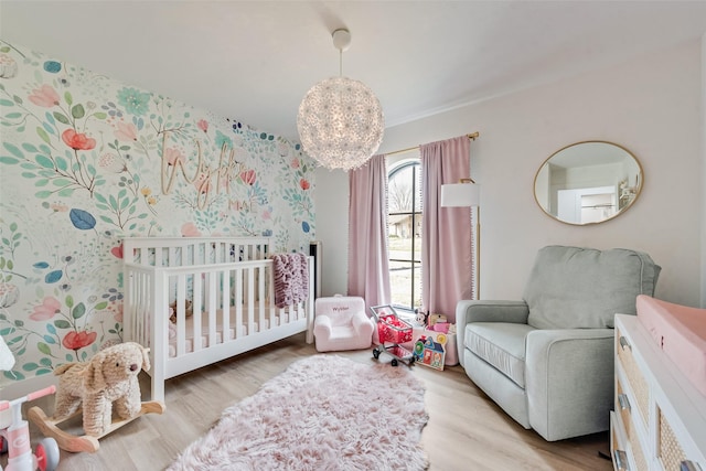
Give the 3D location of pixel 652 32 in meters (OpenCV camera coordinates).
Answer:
(1.83, -1.24, 1.67)

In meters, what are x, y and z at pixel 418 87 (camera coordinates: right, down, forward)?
(0.56, -1.27, 2.34)

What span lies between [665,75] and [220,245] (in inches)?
148

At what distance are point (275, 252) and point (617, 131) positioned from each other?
3314mm

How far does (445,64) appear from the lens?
2.01 m

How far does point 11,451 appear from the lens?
116 centimetres

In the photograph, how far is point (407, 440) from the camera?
1.42 m

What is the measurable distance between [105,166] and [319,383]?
235 centimetres

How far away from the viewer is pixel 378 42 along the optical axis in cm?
177

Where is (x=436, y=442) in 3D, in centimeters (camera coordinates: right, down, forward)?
(44, 109, 144)

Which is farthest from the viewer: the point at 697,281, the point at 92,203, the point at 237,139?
the point at 237,139

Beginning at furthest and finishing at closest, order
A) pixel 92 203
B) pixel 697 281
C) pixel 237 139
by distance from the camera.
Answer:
pixel 237 139 → pixel 92 203 → pixel 697 281

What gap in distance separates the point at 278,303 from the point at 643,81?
3.22 metres

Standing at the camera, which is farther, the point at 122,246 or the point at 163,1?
the point at 122,246

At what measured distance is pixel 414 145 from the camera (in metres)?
2.96

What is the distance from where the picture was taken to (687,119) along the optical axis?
1.75 m

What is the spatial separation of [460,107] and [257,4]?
195cm

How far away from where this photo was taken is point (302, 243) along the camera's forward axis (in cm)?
369

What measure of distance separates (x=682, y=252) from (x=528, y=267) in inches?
33.7

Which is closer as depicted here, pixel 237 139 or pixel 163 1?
pixel 163 1

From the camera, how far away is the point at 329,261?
3.69 m

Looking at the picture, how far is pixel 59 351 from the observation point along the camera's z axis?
1.98 m

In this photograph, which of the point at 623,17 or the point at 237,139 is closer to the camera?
the point at 623,17
